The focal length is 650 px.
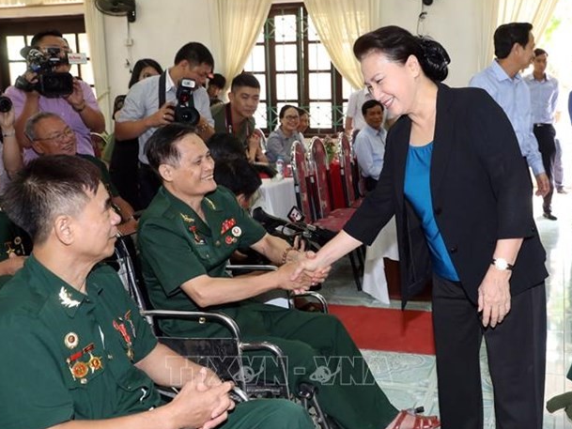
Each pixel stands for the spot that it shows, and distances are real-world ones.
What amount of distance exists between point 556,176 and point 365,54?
652 cm

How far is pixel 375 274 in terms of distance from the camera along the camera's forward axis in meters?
3.86

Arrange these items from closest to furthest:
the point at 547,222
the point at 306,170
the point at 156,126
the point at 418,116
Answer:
1. the point at 418,116
2. the point at 156,126
3. the point at 306,170
4. the point at 547,222

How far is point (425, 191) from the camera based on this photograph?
1746 millimetres

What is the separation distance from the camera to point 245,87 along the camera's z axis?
4260 mm

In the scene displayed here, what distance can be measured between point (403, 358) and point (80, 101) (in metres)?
2.05

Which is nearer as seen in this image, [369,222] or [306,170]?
[369,222]

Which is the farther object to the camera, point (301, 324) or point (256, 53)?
point (256, 53)

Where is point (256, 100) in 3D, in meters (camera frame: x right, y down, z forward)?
(-0.20, -0.76, 4.35)

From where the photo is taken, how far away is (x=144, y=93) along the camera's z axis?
11.9 feet

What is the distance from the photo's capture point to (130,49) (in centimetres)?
844

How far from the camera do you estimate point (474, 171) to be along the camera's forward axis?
1.65 metres

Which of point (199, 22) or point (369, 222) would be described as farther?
point (199, 22)

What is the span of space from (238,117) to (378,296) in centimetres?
156

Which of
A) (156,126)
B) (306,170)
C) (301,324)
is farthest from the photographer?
(306,170)

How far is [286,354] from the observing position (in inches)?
76.3

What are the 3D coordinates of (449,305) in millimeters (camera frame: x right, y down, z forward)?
(466, 260, 1847)

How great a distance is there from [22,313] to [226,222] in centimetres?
107

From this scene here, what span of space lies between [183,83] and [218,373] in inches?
74.2

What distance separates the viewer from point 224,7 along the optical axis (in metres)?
7.93

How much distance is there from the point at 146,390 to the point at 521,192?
1.02 m

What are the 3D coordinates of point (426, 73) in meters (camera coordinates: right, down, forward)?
(0.37, -0.37, 1.70)

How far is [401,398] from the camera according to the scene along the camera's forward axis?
264cm
